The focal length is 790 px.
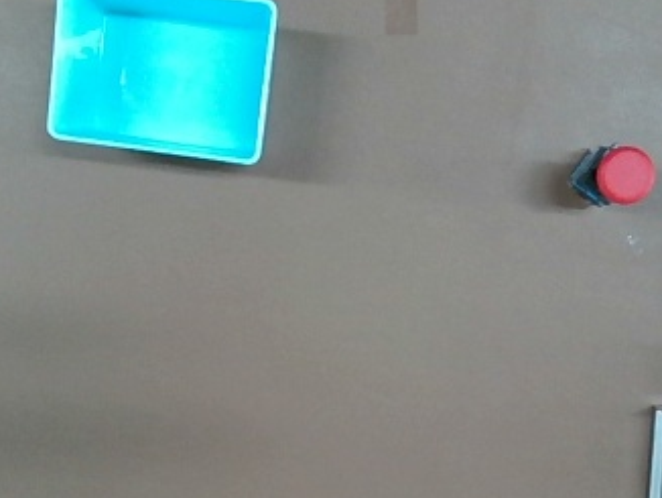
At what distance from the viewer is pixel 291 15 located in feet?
1.932

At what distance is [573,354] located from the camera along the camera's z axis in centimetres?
61.2

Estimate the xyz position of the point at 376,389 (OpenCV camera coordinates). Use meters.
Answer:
(0.036, 0.111, 0.618)

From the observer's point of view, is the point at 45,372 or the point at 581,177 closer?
the point at 581,177

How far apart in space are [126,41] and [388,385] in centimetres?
32.7

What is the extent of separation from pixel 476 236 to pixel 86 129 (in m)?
0.299

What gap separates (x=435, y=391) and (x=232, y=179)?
228 mm

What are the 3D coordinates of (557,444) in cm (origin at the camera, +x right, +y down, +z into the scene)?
(18.2, 15.7, 62.0)

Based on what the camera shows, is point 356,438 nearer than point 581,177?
No

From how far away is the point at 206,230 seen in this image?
23.90 inches

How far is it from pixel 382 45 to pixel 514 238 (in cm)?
17.5

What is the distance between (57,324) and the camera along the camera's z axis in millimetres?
616

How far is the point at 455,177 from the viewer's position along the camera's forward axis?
599 mm

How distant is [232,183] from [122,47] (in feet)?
0.419

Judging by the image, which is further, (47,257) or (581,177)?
(47,257)

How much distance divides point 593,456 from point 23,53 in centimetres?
53.9

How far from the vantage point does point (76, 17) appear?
561mm

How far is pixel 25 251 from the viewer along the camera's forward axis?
611 millimetres

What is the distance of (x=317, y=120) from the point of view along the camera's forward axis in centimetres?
59.7

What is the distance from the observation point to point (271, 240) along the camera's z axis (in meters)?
0.607

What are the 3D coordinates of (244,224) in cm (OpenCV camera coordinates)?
(-6.6, -1.8, 60.6)
